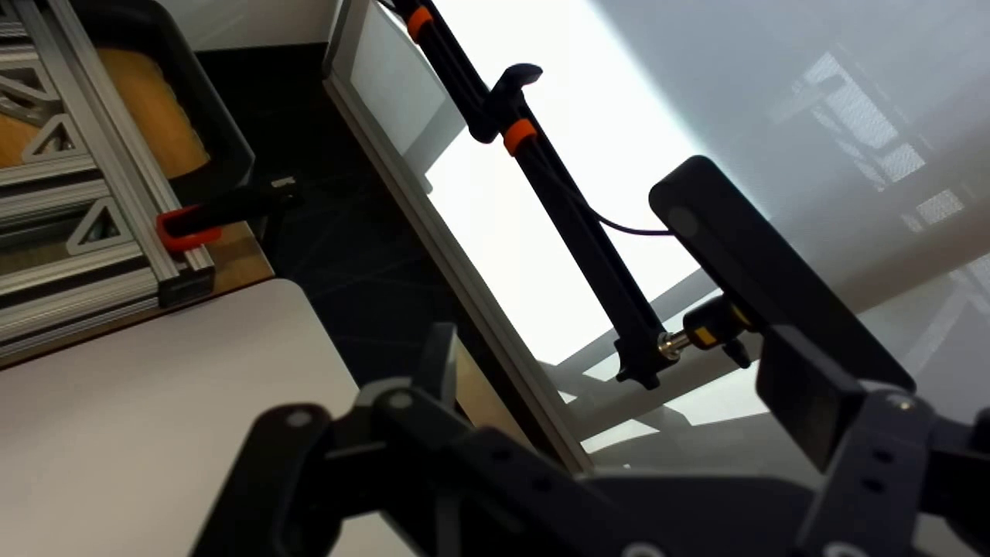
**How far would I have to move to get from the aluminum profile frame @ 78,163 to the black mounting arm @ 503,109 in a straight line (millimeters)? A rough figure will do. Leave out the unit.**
306

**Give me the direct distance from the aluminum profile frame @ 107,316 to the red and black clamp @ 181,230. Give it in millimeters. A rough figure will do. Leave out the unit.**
75

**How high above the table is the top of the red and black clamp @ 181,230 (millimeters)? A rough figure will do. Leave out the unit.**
64

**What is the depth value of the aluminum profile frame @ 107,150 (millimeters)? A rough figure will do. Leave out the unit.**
416

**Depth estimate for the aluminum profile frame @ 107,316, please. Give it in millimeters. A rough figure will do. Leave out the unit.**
387

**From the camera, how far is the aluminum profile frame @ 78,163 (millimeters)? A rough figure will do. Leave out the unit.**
404

